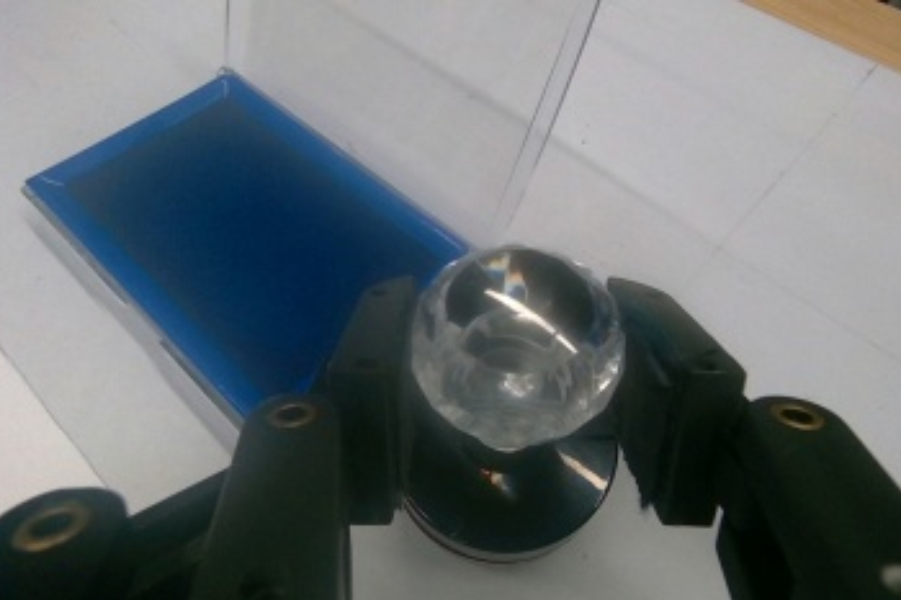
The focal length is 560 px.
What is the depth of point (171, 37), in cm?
25.6
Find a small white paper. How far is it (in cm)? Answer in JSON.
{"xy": [1, 457], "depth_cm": 15.5}
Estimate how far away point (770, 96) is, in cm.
24.6
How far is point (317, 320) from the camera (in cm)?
16.4
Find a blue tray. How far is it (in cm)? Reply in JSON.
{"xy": [240, 225], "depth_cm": 18.2}
